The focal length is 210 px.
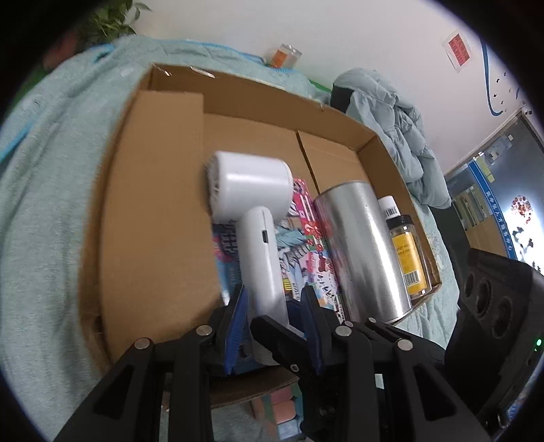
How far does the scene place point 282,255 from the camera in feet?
0.602

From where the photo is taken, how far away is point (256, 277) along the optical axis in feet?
0.415

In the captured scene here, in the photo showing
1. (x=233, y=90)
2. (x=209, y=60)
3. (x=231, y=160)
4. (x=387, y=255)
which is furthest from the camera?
(x=209, y=60)

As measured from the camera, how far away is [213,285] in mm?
119

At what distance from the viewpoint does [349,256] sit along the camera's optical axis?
196mm

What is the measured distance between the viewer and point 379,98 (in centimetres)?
38.0

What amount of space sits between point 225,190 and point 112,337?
0.367ft

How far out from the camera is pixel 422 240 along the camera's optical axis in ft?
0.984

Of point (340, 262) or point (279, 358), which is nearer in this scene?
point (279, 358)

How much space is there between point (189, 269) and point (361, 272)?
0.499 ft

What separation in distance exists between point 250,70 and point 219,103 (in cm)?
31.6

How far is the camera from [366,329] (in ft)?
0.312

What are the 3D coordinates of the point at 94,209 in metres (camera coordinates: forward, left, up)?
(0.091, 0.108, 0.015)

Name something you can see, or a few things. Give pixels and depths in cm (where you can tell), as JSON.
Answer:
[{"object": "silver metal can", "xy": [363, 245], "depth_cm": 19.1}, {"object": "colourful flat game box", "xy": [306, 251], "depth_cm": 19.8}, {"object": "yellow label", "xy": [406, 251], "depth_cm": 22.3}, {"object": "blue jacket", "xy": [401, 119], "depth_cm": 41.0}, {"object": "open cardboard box", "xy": [153, 203], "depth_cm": 12.0}, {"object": "light blue blanket", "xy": [51, 203]}]

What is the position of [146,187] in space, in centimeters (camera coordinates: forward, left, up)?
(12.1, 8.6, 3.3)

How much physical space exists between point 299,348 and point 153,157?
0.157 meters

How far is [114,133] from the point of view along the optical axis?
11.3 centimetres

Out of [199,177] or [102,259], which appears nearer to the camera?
[102,259]
